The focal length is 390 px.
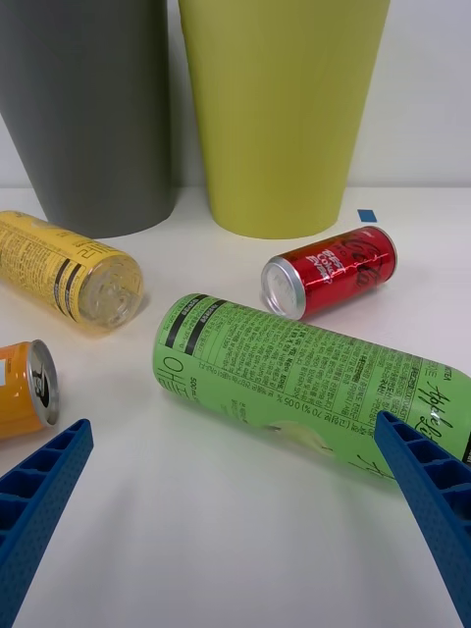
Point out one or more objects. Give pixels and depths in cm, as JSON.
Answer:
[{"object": "light green bin", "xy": [281, 108], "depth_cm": 33.2}, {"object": "red can", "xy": [329, 271], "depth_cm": 28.7}, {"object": "green bottle", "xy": [308, 373], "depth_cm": 18.3}, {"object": "yellow bottle", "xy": [67, 277], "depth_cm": 26.8}, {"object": "gray bin", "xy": [93, 108], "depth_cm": 35.0}]

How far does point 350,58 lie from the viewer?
31.6cm

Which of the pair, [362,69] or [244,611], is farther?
[362,69]

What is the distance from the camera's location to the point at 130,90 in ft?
1.174

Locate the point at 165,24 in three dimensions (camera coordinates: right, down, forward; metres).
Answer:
(-0.067, -0.283, 0.370)

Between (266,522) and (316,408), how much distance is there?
0.062 metres

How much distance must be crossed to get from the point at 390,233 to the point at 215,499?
354mm

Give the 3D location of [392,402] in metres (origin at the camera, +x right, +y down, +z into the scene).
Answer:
(0.070, 0.039, 0.168)

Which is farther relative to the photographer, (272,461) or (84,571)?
(272,461)

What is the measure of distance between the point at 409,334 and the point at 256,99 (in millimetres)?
235

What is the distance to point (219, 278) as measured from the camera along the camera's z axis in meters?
0.364

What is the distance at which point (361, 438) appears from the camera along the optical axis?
6.76 inches

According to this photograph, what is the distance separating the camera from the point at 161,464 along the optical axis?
21.1 cm

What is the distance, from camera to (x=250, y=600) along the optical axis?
16.0cm

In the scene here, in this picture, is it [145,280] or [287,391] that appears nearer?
[287,391]

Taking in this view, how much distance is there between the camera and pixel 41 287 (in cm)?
28.6

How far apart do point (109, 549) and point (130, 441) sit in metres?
0.058

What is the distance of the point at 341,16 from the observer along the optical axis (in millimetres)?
289
